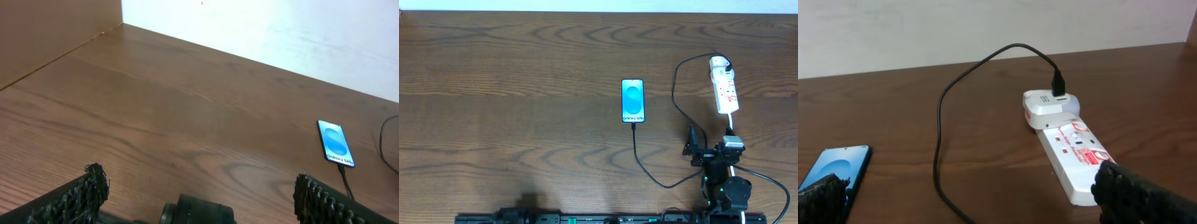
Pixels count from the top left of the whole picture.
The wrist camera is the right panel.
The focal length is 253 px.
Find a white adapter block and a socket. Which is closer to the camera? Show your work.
White adapter block: at (1047, 107), depth ~ 32.9 cm
Socket: at (1072, 155), depth ~ 29.6 cm
Compare the depths: 29.6 < 32.9
Answer: socket
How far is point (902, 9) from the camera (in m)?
0.54
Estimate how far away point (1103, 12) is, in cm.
56.8
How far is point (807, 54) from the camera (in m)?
0.58
